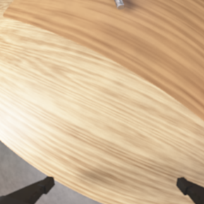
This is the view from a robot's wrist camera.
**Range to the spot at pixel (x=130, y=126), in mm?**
About 112 millimeters.

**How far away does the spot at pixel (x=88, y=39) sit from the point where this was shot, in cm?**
I'd estimate 12.6 centimeters.

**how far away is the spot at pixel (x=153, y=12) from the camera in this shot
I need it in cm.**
Roughly 11.9 centimeters from the viewpoint.

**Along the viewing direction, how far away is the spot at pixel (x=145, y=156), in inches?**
It's roughly 4.2 inches from the lens.

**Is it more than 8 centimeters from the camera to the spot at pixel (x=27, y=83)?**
yes

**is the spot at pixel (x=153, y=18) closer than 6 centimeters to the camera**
no

